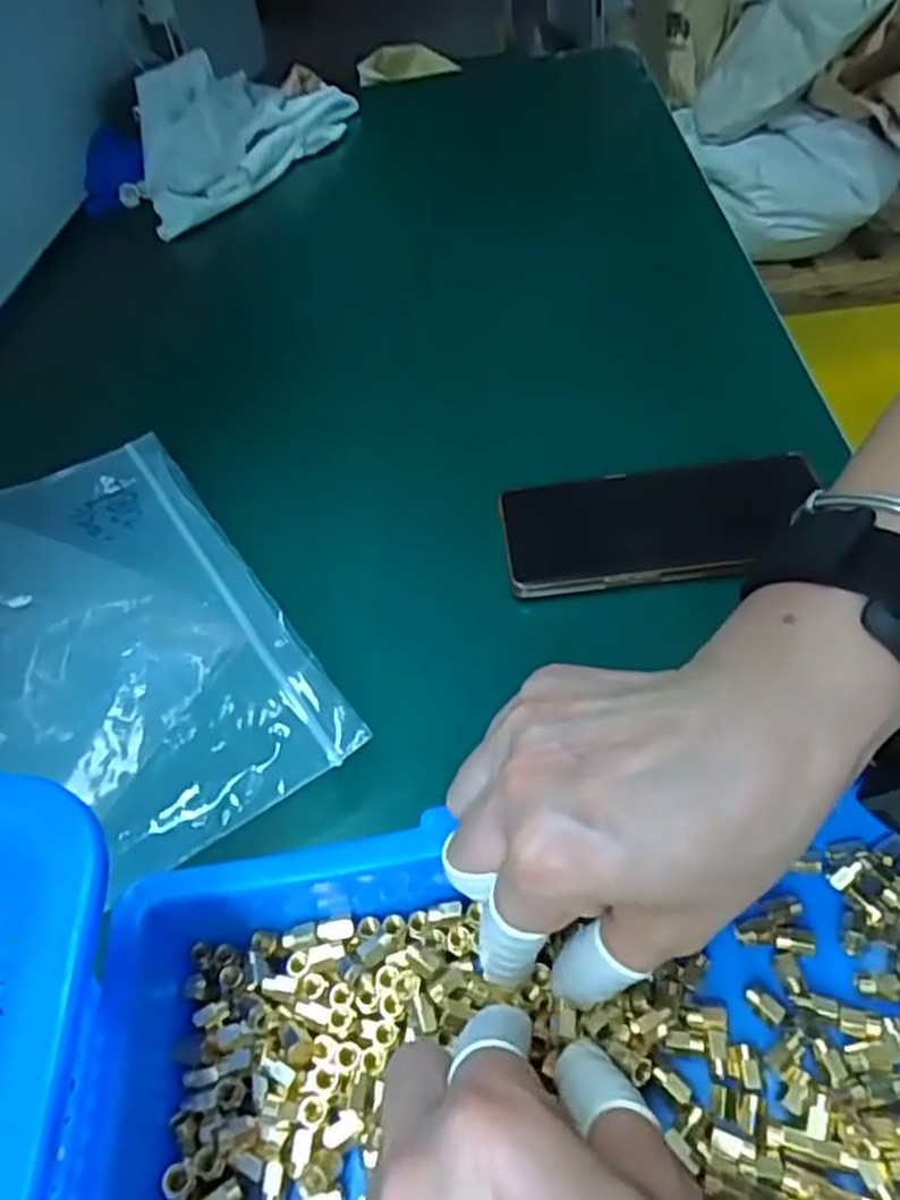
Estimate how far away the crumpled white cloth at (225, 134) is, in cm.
80.8
